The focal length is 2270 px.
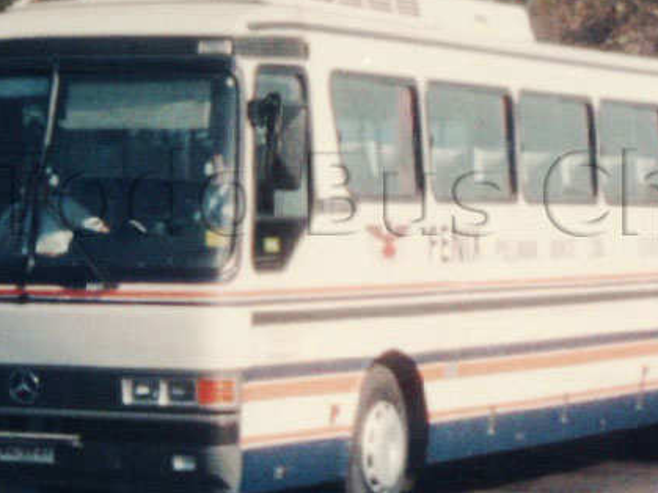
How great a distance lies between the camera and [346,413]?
12.1 meters

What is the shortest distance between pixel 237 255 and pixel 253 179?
1.32ft

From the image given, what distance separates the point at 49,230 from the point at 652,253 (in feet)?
19.1

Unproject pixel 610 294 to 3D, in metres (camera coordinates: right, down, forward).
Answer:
(1.90, 0.32, 15.31)

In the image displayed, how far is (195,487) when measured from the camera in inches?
436

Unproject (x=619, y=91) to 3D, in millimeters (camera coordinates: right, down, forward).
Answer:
(2023, -1077, 15744)

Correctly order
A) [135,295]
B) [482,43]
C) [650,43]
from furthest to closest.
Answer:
[650,43]
[482,43]
[135,295]

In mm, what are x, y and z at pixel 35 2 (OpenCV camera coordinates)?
(-1692, -1407, 13027)

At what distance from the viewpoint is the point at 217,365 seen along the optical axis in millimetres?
11060

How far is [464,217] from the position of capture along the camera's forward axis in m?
13.4

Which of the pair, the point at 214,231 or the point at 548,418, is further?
the point at 548,418

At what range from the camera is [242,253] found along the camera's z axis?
441 inches

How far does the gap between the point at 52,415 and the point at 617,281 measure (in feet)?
17.5

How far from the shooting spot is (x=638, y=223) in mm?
15737

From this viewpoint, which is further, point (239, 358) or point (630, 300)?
point (630, 300)

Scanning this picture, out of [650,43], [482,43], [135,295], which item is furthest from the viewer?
[650,43]

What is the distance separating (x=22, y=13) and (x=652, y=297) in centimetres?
553

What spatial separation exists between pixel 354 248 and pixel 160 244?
1349 mm

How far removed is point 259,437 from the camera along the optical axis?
11328 mm

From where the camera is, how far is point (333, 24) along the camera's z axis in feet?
40.1

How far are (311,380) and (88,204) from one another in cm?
150

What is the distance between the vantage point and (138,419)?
1110cm

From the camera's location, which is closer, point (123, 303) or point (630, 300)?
point (123, 303)
